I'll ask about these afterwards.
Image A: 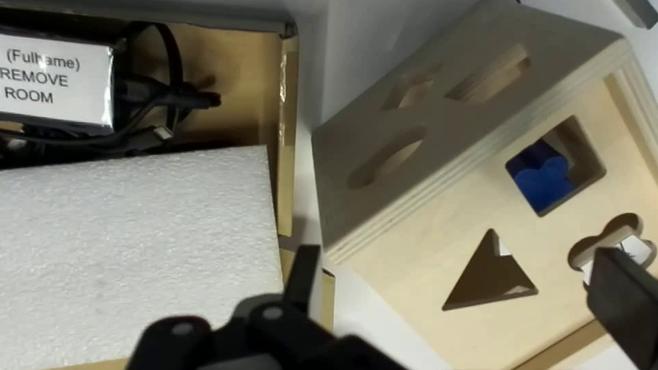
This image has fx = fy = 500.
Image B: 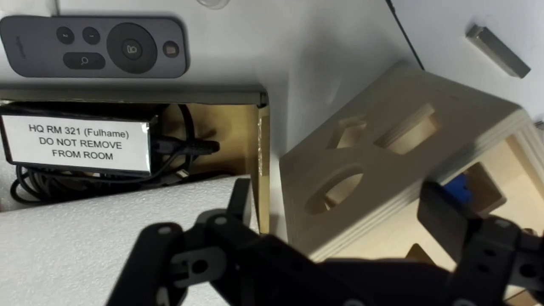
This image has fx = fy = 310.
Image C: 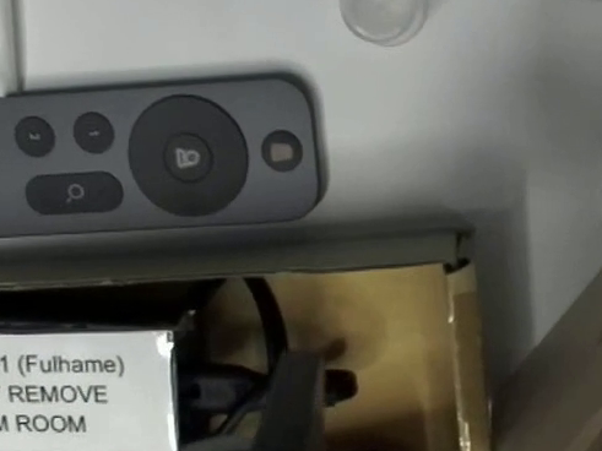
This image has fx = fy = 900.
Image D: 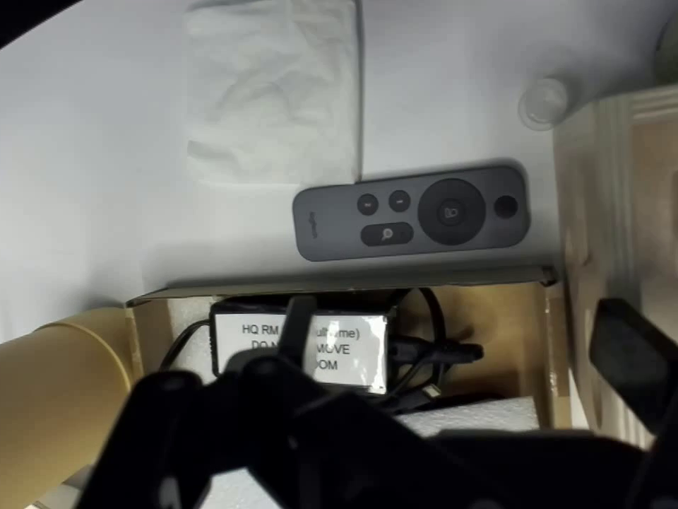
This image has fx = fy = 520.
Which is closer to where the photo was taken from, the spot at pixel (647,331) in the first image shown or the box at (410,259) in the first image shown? the spot at pixel (647,331) in the first image shown
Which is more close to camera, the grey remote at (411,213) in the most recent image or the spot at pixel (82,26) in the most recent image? the grey remote at (411,213) in the most recent image
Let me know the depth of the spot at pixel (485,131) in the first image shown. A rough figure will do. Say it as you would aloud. one hundred ninety-nine millimetres
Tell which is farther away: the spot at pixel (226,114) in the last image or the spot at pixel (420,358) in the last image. the spot at pixel (226,114) in the last image
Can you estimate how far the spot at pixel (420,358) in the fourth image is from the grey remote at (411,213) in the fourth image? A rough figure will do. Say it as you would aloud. eighty-five millimetres
